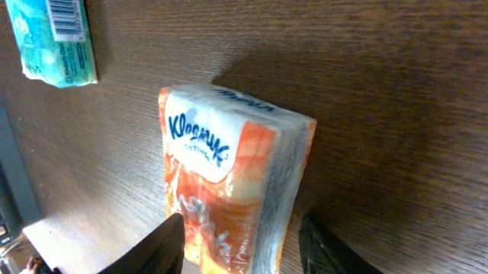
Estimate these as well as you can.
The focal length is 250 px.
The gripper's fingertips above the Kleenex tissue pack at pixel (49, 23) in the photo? No.
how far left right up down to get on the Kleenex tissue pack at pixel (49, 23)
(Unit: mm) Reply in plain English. Centering the claw on the Kleenex tissue pack at pixel (49, 23) means moving it 109 mm to the left and 72 mm up.
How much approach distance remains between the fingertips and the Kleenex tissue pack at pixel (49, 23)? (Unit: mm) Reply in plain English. Ignoring sideways offset, the Kleenex tissue pack at pixel (49, 23) is ahead of the fingertips along the gripper's axis by 80 mm.
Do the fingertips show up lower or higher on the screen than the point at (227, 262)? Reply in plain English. In the 2D image, the fingertips appear higher than the point at (227, 262).
